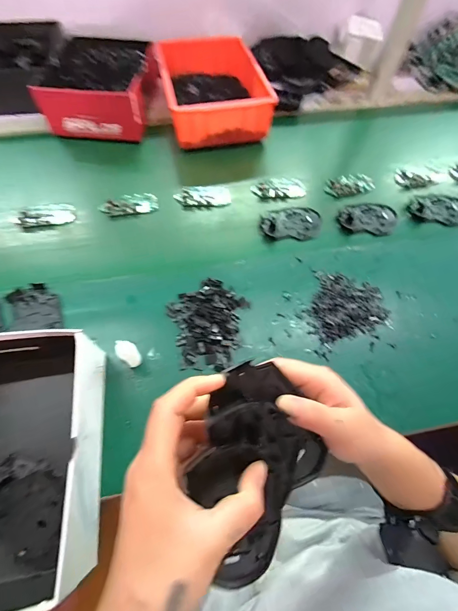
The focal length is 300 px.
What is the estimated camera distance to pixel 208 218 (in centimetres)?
54.3

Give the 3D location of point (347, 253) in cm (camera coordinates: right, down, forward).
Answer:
(20.5, -9.1, 51.5)

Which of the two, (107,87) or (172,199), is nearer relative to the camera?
(172,199)

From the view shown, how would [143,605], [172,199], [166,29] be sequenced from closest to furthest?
[143,605]
[172,199]
[166,29]

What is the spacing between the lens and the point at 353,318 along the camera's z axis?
0.450 m

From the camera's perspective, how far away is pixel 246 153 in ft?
2.221

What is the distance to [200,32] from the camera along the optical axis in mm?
765

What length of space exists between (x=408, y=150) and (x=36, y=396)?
3.100 feet

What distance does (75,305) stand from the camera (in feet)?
1.482

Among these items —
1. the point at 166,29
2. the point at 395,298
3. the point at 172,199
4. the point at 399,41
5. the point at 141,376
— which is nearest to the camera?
the point at 141,376

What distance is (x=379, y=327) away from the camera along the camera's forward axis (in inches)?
17.93

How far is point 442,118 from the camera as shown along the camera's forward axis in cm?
74.9

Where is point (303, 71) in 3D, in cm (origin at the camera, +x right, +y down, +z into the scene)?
(20.2, -63.1, 80.4)

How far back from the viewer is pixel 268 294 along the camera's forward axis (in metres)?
0.472

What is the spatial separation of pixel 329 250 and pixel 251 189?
194mm

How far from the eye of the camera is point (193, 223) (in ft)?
1.766

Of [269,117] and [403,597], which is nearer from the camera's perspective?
[403,597]

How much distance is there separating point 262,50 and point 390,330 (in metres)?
0.818

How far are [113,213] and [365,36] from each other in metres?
0.744

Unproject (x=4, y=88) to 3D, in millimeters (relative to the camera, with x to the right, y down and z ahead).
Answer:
(-486, -470, 644)

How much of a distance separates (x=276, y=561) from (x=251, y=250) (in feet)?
1.401

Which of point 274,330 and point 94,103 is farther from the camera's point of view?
point 94,103

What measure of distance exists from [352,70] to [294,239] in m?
0.583
